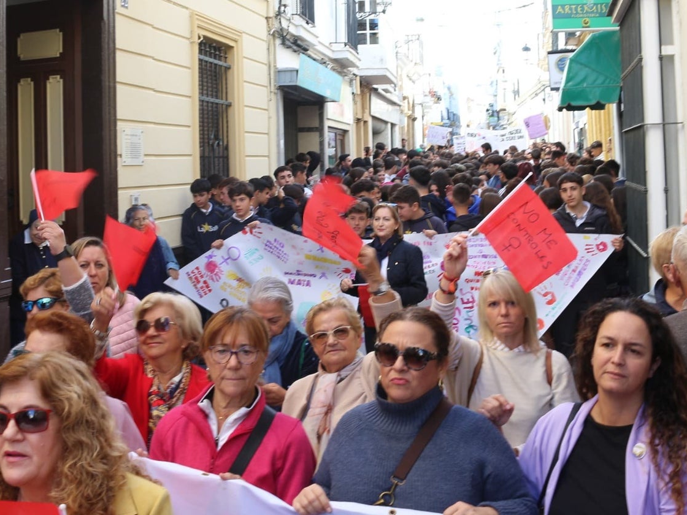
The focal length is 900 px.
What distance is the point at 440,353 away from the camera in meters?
3.17

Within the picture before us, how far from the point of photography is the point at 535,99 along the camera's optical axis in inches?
2392

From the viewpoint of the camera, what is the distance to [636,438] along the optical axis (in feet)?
9.60

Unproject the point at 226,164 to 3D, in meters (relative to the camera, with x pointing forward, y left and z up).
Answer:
(13.69, 1.78, 1.41)

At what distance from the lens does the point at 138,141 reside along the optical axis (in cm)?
1048

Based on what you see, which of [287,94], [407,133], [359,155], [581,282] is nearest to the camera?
[581,282]

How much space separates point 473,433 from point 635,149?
5.86 meters

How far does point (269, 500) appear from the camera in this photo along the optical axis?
10.2ft

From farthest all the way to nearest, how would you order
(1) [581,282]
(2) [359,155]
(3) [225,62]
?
(2) [359,155]
(3) [225,62]
(1) [581,282]

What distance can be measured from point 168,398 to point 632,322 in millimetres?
2119

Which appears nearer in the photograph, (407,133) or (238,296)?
(238,296)

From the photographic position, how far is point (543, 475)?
3.06 metres

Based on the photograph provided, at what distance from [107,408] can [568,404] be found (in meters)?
1.57

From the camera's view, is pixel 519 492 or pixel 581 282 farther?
pixel 581 282

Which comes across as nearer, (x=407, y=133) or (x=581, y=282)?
(x=581, y=282)

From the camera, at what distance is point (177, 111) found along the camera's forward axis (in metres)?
11.6

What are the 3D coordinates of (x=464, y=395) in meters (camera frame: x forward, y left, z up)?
(3.94, -0.53, -0.60)

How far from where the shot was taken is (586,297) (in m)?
7.25

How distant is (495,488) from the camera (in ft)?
9.39

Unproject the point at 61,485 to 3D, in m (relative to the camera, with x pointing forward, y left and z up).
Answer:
(2.59, 0.81, -0.65)

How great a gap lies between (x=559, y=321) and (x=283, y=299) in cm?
305

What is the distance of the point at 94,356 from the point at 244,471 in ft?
3.14

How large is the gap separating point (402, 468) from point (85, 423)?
0.99m
